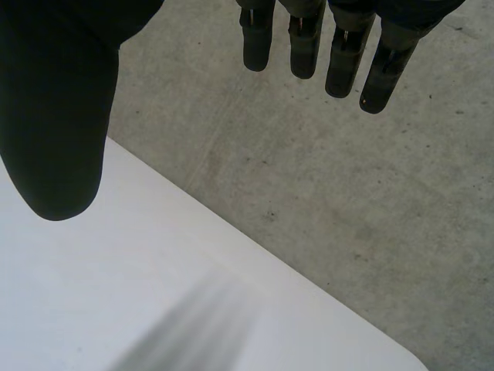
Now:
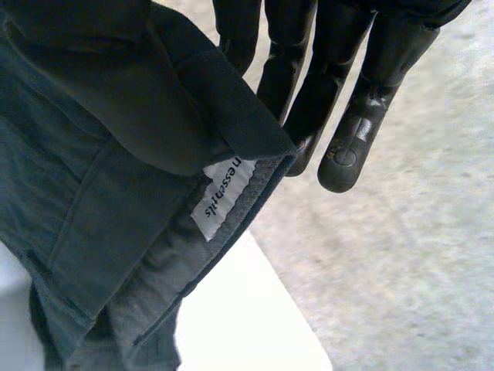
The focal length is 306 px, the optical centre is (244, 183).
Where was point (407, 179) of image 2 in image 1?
[406, 140]
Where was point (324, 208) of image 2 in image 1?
[340, 201]
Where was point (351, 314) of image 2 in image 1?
[415, 296]
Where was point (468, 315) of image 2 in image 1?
out of view
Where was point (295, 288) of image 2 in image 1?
[347, 294]
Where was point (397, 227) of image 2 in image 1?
[419, 189]
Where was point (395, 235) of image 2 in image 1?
[421, 197]
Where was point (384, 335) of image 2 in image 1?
[460, 304]
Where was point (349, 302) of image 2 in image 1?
[407, 285]
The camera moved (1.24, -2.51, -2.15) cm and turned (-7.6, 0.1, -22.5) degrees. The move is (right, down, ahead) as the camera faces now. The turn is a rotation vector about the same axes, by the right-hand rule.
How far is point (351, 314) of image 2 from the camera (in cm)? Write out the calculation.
Match in image 1: (415, 296)
Lens distortion: small
Without the rotation = (415, 296) rotated by (7.6, -0.1, 22.5) degrees = (360, 305)
Disparity in x = 360 - 351 = 9 px, too small to triangulate
Depth by eye ~ 67.2 cm
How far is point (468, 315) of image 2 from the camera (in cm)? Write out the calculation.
Match in image 1: out of view, so can't triangulate
Depth by eye ~ 58.9 cm
